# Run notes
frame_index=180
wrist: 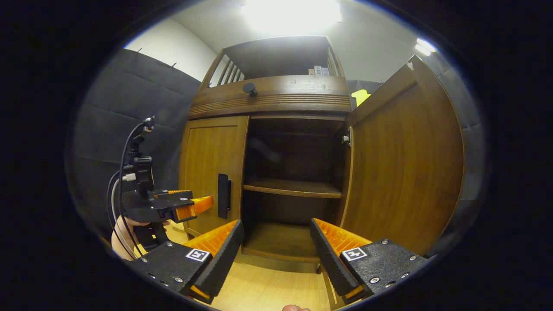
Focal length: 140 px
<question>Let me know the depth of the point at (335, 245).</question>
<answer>0.083 m from the camera.</answer>
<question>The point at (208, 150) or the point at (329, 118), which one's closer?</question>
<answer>the point at (329, 118)</answer>
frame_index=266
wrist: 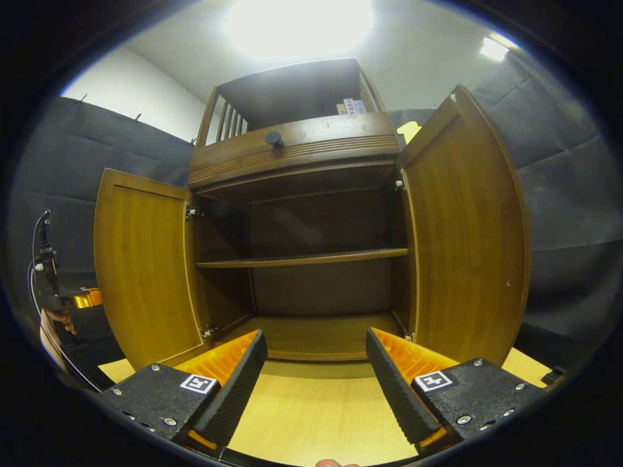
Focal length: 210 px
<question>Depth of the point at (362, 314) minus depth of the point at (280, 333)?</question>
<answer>0.116 m, approximately.</answer>
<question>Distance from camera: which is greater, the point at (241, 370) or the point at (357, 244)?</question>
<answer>The point at (357, 244) is further.</answer>
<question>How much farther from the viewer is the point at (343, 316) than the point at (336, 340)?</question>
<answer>Roughly 0.196 m farther from the camera.</answer>
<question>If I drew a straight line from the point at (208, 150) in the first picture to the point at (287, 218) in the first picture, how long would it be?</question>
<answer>That's roughly 0.547 m.</answer>
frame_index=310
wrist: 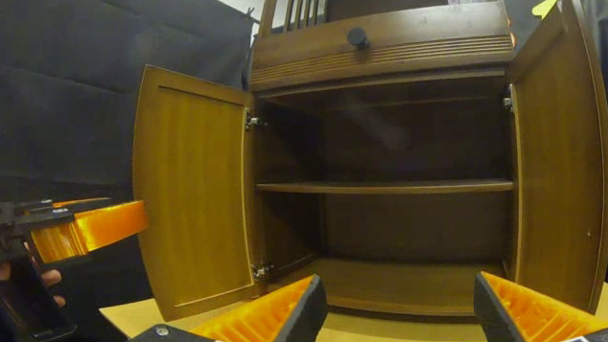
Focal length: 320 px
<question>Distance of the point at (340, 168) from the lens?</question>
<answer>Roughly 0.939 m.</answer>
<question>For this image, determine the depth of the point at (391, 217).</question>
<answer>About 0.883 m from the camera.</answer>
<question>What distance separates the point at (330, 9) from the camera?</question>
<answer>Roughly 1.039 m.</answer>
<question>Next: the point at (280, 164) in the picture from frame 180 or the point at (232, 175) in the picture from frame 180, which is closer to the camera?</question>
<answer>Closer: the point at (232, 175) in the picture from frame 180</answer>
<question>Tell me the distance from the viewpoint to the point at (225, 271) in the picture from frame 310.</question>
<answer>0.645 m, roughly.</answer>
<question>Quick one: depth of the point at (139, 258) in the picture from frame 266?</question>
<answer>Depth: 0.338 m.</answer>
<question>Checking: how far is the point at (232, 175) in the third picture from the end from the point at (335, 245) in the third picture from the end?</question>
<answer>Somewhere around 0.346 m.</answer>
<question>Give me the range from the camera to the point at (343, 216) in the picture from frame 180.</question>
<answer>About 0.268 m.</answer>
